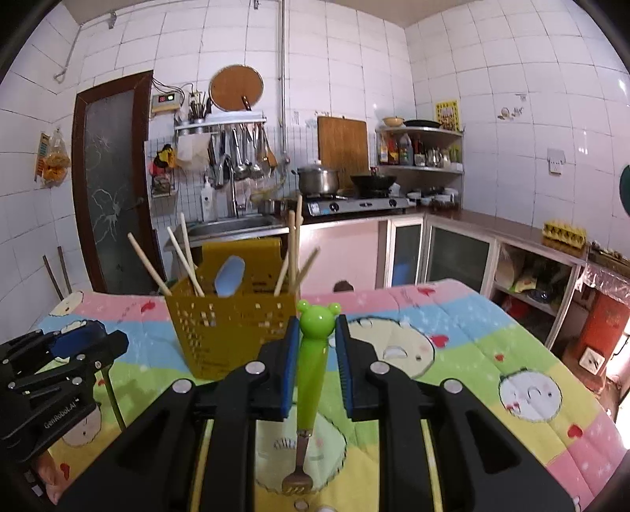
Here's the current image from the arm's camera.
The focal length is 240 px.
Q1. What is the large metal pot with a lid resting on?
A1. The metal pot is on the stove.

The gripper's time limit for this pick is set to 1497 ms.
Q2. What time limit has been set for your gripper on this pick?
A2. The time limit is set to 1497 ms.

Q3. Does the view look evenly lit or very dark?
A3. Bright and fairly evenly lit

Q4. How far into the scene is the yellow slotted utensil holder at <228, 335>, counting from the camera? In centimetres, please. Digits only.
A4. 24.4

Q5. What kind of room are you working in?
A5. A kitchen with white tiled walls

